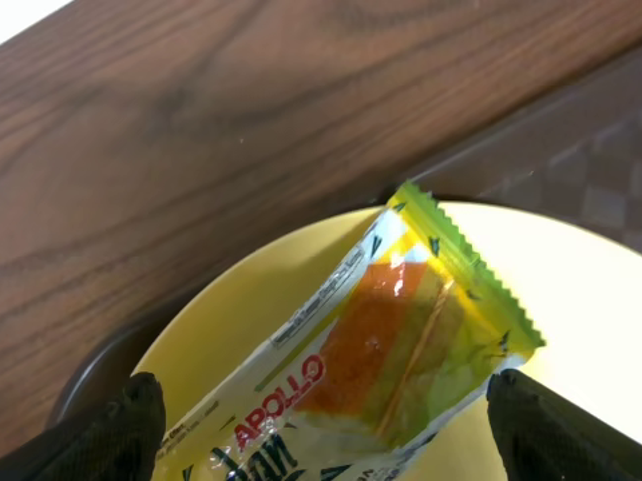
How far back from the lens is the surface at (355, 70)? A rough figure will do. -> 18 cm.
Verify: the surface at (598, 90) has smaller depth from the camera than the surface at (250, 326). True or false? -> False.
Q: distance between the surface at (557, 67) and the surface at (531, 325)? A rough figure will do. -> 11 cm.
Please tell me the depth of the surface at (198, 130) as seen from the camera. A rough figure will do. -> 19 cm.
